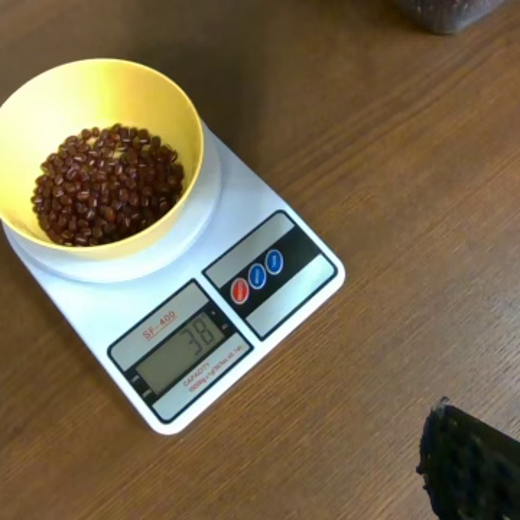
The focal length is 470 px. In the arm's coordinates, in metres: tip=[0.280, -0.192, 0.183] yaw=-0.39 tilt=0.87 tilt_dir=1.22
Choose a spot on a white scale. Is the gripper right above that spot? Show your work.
White scale: at (179, 311)
Where the gripper would land: (221, 450)
Gap right in the image ≈ -0.025 m
Gap up in the image ≈ 0.076 m
Image right, in the arm's axes = (cos(yaw), sin(yaw)) = (cos(-0.39), sin(-0.39)) = (0.925, -0.380)
Image up, in the arm's axes = (-sin(yaw), cos(yaw)) = (0.380, 0.925)
Move = gap right × image right + gap up × image up = -0.025 × (0.925, -0.380) + 0.076 × (0.380, 0.925) = (0.006, 0.080) m
New position = tip + move = (0.280, -0.192) + (0.006, 0.080) = (0.286, -0.112) m
Distance to move = √(0.006² + 0.080²) = 0.080 m
Lined up (within 0.02 m)? 0.080 ≥ 0.02, so no
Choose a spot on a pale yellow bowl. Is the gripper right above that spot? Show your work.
Pale yellow bowl: at (93, 93)
Where the gripper would land: (221, 450)
Gap right in the image ≈ -0.077 m
Gap up in the image ≈ 0.199 m
Image right, in the arm's axes = (cos(yaw), sin(yaw)) = (cos(-0.39), sin(-0.39)) = (0.925, -0.380)
Image up, in the arm's axes = (-sin(yaw), cos(yaw)) = (0.380, 0.925)
Move = gap right × image right + gap up × image up = -0.077 × (0.925, -0.380) + 0.199 × (0.380, 0.925) = (0.004, 0.213) m
New position = tip + move = (0.280, -0.192) + (0.004, 0.213) = (0.284, 0.021) m
Distance to move = √(0.004² + 0.213²) = 0.213 m
Lined up (within 0.02 m)? 0.213 ≥ 0.02, so no
